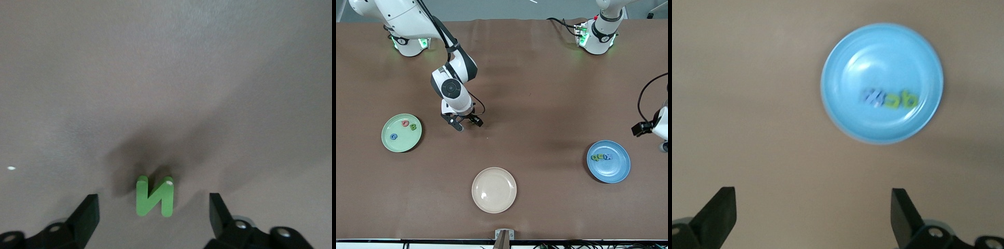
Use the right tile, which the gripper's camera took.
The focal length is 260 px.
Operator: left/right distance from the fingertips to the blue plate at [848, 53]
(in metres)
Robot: right 0.042
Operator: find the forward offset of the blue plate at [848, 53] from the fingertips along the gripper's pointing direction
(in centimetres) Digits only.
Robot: 30.6
